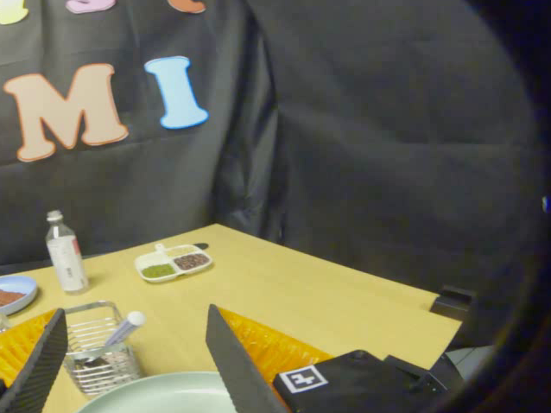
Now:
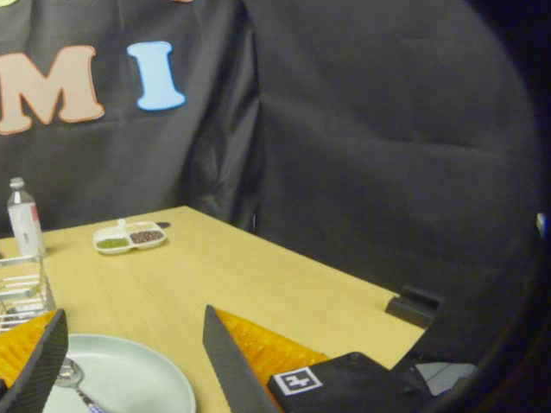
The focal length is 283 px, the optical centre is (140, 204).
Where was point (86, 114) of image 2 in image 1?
[110, 136]
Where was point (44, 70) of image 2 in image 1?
[63, 91]
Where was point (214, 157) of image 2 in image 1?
[240, 172]
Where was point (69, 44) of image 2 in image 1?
[86, 62]
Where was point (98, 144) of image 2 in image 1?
[124, 166]
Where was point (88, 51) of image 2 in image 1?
[106, 69]
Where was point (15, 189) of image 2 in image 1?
[54, 223]
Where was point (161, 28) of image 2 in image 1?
[176, 41]
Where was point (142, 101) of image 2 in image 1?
[165, 120]
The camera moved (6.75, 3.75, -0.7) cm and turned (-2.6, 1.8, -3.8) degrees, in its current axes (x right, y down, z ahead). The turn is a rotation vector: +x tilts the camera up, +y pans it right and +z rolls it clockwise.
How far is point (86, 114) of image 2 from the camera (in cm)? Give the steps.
Match in image 1: (110, 136)
Lens distortion: too large to triangulate
Depth by eye ≈ 84.5 cm
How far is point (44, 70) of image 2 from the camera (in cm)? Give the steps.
Match in image 1: (63, 91)
Lens distortion: too large to triangulate
Depth by eye ≈ 79.1 cm
